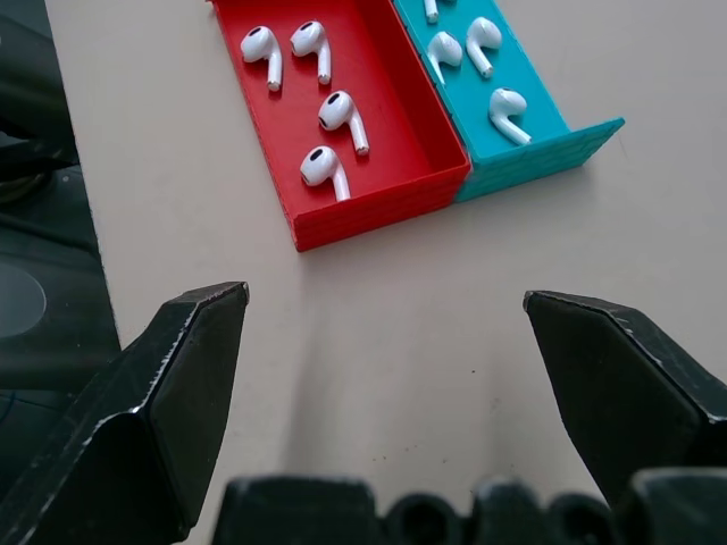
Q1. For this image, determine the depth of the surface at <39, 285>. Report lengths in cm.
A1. 32.8 cm

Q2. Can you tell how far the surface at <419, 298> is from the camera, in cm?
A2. 18.2 cm

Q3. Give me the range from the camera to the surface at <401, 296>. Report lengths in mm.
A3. 182 mm

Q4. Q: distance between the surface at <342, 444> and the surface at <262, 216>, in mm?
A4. 97 mm

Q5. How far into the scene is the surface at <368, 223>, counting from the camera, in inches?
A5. 7.3 in

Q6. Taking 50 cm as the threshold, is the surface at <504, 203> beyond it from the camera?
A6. no

